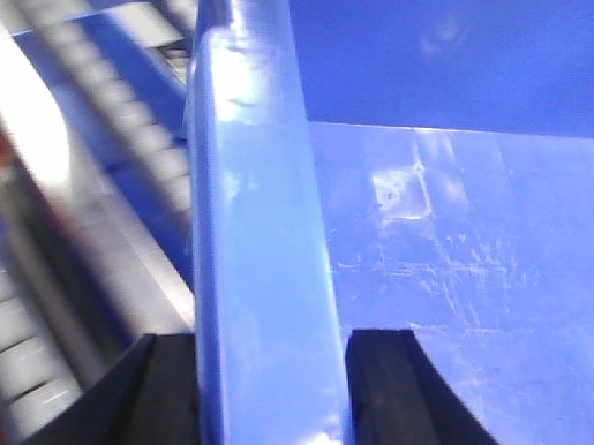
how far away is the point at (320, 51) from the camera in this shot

Around 0.265 m.

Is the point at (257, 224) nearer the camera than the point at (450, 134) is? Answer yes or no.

Yes.

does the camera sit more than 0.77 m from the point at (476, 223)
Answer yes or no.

No.

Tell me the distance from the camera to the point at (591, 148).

Around 0.375 m.

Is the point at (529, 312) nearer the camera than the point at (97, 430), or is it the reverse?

The point at (97, 430).

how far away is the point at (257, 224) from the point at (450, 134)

Around 0.272 m.

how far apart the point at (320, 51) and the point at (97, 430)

Around 0.221 m.

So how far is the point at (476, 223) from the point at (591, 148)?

Around 0.108 m.

